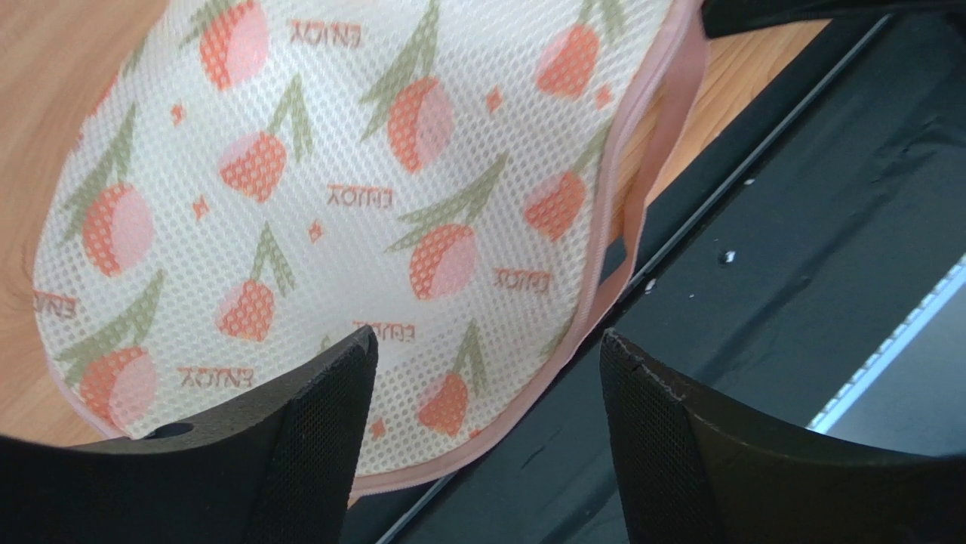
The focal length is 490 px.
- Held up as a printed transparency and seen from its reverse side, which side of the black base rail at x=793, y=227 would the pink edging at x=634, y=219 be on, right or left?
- Right
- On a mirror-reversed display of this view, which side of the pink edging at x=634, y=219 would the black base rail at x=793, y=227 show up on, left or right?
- Left
